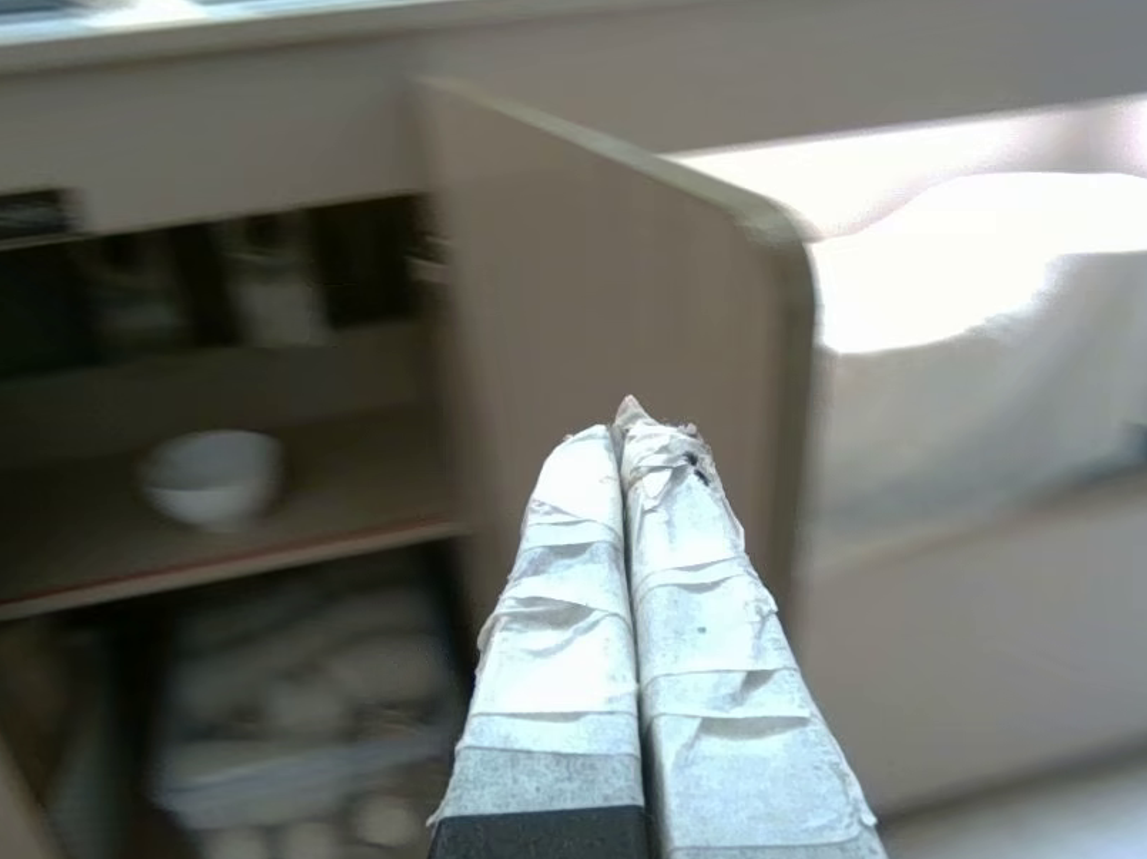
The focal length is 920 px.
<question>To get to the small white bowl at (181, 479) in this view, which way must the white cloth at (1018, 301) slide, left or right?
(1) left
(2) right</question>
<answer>1</answer>
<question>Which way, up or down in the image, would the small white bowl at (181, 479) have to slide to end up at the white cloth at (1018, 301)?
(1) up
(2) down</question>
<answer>1</answer>
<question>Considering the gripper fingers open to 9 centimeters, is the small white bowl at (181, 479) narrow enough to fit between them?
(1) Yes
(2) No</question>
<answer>2</answer>
